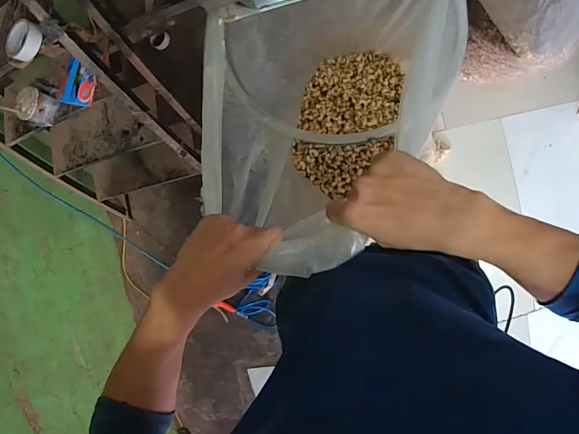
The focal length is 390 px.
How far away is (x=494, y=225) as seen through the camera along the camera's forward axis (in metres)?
0.31

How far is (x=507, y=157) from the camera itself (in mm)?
1310

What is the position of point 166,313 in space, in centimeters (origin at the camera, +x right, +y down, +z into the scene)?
(-12.6, 10.1, 38.3)

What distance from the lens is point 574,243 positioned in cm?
29.8

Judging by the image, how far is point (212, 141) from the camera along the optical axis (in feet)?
1.52

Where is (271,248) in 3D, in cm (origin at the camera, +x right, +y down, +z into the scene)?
(-1.9, 3.2, 40.8)

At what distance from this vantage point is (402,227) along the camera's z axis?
1.066 ft

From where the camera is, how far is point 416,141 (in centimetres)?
38.1

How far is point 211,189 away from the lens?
45.1 cm

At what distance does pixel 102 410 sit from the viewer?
14.95 inches

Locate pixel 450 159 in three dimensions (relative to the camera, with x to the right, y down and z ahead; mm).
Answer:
(585, -201, 1338)

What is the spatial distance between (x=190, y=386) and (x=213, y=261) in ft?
5.18

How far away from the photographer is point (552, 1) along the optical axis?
0.63 metres
